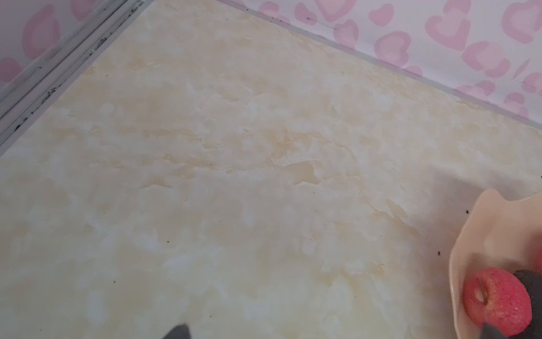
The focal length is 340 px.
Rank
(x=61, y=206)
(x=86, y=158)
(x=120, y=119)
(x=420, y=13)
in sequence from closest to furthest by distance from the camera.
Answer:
(x=61, y=206) → (x=86, y=158) → (x=120, y=119) → (x=420, y=13)

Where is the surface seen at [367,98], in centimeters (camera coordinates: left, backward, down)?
(-13.6, -45.9, -9.2)

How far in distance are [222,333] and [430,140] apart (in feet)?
1.077

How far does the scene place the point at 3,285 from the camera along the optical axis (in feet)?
0.999

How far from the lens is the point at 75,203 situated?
342mm

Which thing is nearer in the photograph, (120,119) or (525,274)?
(525,274)

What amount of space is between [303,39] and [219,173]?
247mm

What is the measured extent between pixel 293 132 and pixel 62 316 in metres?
0.258

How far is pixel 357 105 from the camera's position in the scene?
44.8cm

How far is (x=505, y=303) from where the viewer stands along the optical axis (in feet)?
0.868

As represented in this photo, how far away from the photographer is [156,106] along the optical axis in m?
0.407

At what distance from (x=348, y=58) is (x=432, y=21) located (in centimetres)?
13.2

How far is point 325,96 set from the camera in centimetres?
45.0

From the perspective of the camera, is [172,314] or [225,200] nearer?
[172,314]

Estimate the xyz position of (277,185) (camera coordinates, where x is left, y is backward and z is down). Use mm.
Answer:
(-9, -374, 15)

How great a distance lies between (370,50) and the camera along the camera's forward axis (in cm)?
52.8

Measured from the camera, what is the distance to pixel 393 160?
41.0 cm

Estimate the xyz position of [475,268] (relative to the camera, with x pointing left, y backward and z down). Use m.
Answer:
(-0.202, -0.315, 0.092)

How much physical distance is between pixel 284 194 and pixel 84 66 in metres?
0.261

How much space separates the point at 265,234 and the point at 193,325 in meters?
0.093

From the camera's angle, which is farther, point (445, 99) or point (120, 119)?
point (445, 99)

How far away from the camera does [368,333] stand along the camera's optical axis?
308 millimetres

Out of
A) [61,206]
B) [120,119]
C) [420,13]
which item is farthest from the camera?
[420,13]
